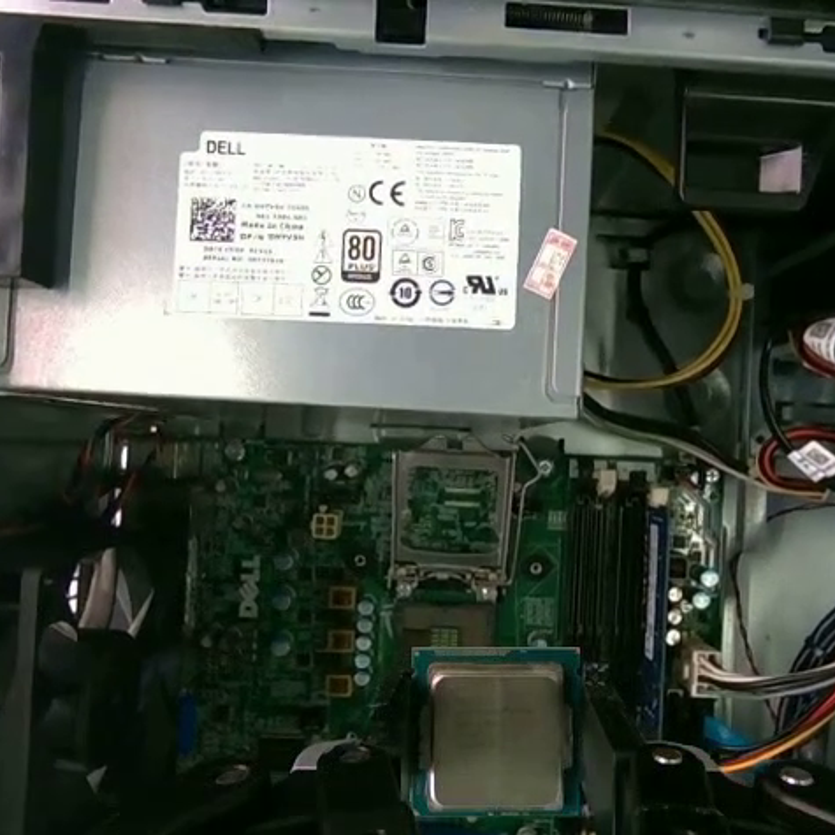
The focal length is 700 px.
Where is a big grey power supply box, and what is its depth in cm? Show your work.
Location: (299, 227)
Edges: (72, 215), (585, 242)
Apparent size = √((585 − 72)² + (242 − 215)²) = 514 px
True size ≈ 11.7 cm
Depth = focal length × true size ÷ apparent size = 700 × 11.7 ÷ 514 = 15.9 cm
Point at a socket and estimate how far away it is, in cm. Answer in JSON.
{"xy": [452, 616], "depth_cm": 30.1}
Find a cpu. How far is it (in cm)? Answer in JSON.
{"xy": [496, 730], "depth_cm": 15.3}
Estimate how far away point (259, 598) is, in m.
0.30
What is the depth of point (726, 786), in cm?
11.0
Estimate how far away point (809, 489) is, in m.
0.28
